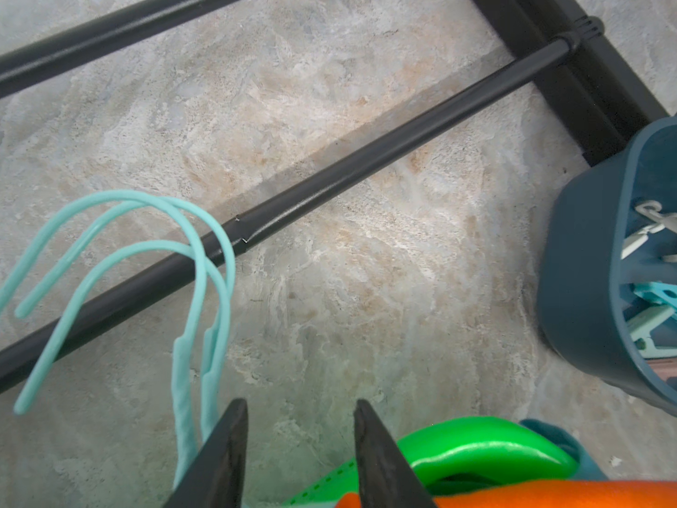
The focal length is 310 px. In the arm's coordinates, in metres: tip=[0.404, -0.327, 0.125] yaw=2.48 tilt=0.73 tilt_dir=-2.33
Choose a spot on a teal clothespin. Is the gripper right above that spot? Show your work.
Teal clothespin: pixel (663, 294)
Spot straight below the gripper: (286, 364)
Gap right in the picture: about 0.271 m
Gap up in the picture: about 0.041 m
Picture right, in the arm's axes = (cos(yaw), sin(yaw)) = (cos(2.48), sin(2.48)) = (-0.789, 0.614)
Picture up, in the arm's axes = (-sin(yaw), cos(yaw)) = (-0.614, -0.789)
Move = gap right * picture right + gap up * picture up = 0.271 * (-0.789, 0.614) + 0.041 * (-0.614, -0.789) = (-0.239, 0.134) m
Target = tip + move = (0.404, -0.327) + (-0.239, 0.134) = (0.165, -0.193) m
Length of the move = sqrt((-0.239)^2 + 0.134^2) = 0.274 m
Lined up (within 0.02 m)? 0.274 >= 0.02, so no
